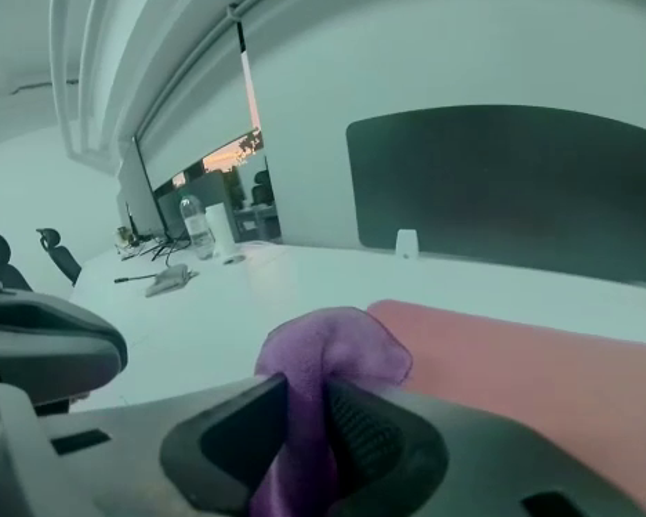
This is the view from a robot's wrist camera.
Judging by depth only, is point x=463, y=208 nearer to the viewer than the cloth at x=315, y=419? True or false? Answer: False.
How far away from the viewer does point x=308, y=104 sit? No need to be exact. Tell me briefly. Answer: Approximately 24 in.
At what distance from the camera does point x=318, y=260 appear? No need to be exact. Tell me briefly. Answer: Close to 17 in.
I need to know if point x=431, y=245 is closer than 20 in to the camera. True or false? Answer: True.
